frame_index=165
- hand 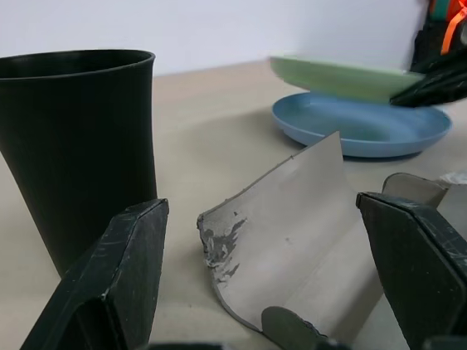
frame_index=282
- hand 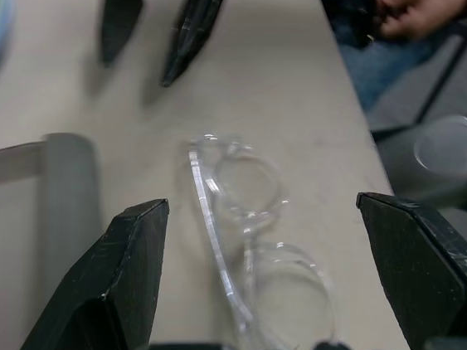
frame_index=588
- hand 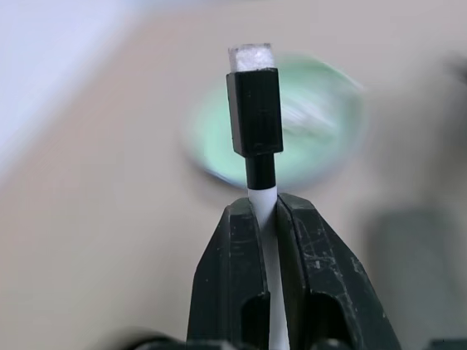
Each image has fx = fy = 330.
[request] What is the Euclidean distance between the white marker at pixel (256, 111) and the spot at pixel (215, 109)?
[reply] around 34.4 cm
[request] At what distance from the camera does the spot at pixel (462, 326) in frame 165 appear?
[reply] around 6.2 cm
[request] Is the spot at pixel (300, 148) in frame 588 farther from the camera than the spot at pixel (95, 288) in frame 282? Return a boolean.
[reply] true
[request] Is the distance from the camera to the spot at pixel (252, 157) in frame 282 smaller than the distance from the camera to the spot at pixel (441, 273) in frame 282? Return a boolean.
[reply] false
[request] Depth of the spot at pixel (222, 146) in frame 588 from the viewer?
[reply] around 37.9 cm
